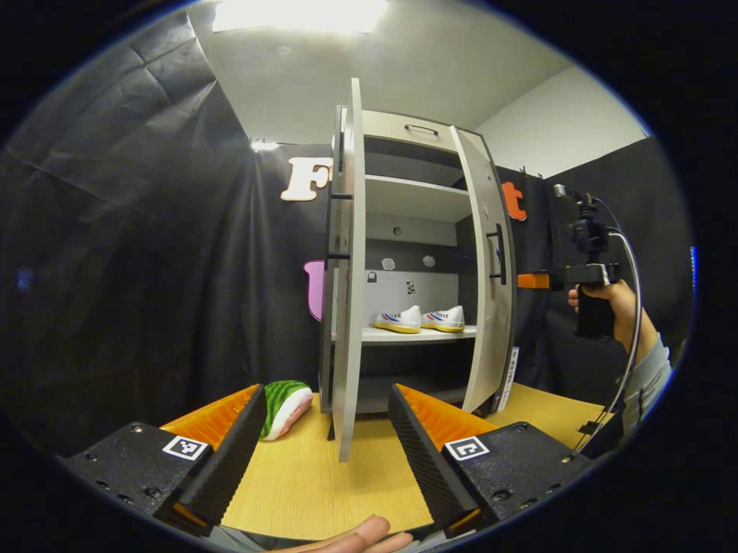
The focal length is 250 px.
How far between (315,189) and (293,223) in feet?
0.727

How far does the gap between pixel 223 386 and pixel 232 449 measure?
93.1 centimetres

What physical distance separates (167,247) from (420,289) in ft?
2.639

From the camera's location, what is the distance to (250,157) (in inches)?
40.03

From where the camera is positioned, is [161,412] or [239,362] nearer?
[161,412]

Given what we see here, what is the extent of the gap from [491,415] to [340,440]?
0.560 metres

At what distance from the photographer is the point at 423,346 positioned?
79.8cm

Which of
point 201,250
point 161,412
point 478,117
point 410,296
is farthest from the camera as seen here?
point 478,117

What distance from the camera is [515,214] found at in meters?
0.952

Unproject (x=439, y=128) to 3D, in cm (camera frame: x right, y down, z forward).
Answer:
(26.9, -57.4, 68.2)

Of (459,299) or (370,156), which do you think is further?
(459,299)

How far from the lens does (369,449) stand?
0.436 m

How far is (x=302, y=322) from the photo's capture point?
101.2cm

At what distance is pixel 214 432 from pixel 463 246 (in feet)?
2.989

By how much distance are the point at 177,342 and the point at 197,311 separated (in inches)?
6.27

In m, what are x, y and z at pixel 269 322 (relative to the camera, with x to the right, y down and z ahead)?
(-0.429, 0.232, 0.987)

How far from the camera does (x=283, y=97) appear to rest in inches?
46.38

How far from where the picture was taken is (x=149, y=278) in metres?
0.397

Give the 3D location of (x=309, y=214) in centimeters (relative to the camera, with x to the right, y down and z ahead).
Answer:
(-26.6, -32.5, 106.9)

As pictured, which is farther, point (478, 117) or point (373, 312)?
point (478, 117)

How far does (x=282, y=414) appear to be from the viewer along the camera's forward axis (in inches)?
19.69

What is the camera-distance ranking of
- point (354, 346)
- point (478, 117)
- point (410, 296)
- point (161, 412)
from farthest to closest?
1. point (478, 117)
2. point (410, 296)
3. point (161, 412)
4. point (354, 346)

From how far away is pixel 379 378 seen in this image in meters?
0.692
